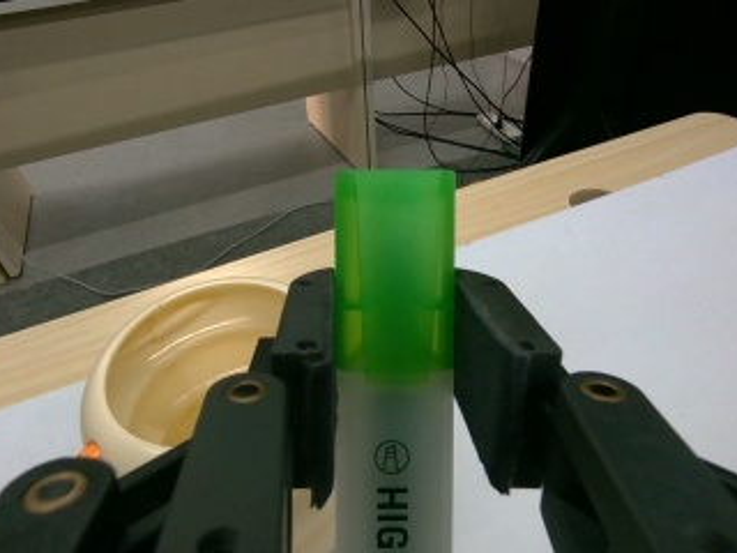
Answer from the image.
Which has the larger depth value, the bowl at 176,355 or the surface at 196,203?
the surface at 196,203

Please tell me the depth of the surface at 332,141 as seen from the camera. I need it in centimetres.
199.0 cm

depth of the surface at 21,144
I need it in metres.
1.290 m

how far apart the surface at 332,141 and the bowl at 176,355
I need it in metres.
1.857 m

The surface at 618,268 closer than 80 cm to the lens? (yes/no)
yes

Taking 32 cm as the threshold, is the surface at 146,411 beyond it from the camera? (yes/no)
no

